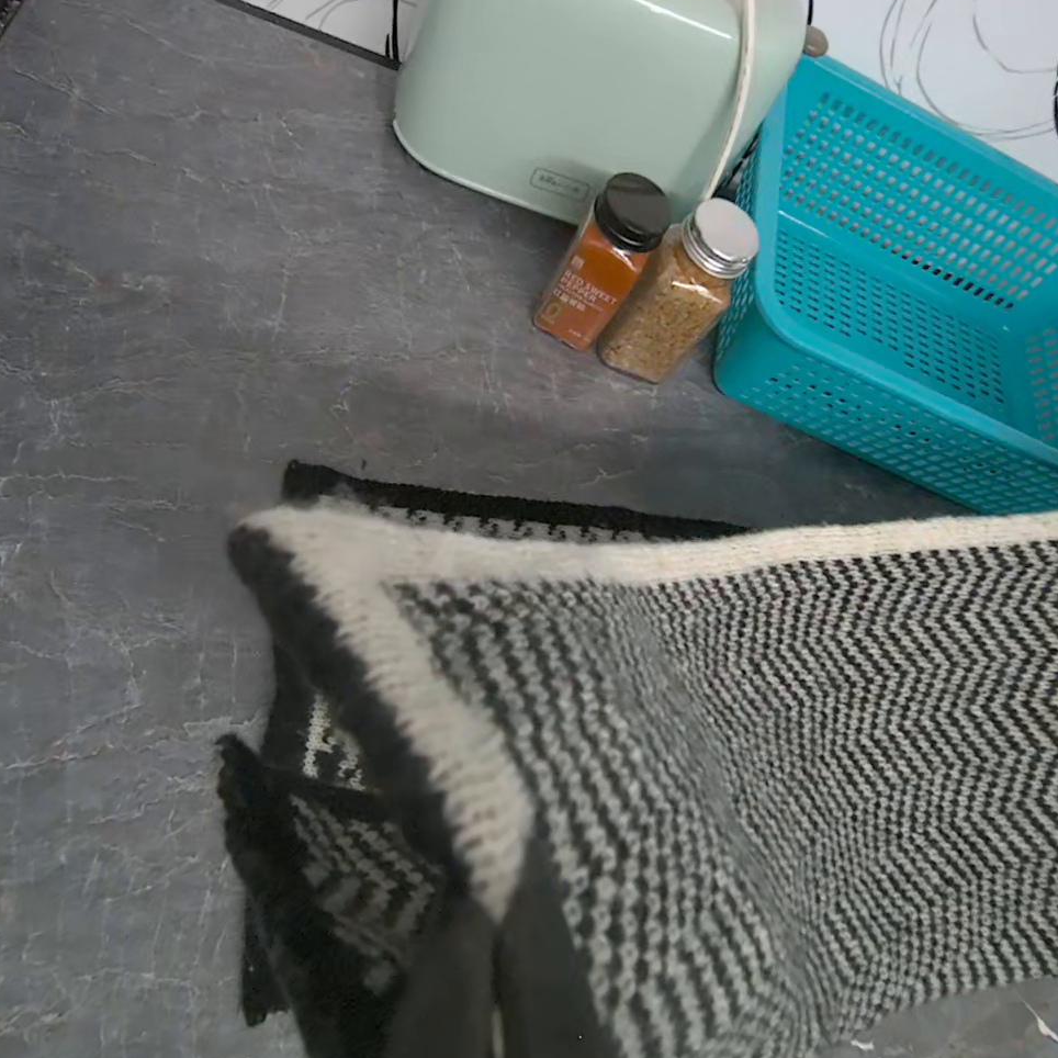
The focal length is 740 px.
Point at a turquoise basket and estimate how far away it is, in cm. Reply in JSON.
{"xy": [926, 280], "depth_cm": 61.5}
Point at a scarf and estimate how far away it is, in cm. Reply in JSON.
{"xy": [983, 734], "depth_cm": 16.3}
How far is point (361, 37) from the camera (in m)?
0.56
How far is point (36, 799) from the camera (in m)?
0.30
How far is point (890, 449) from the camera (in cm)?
49.9
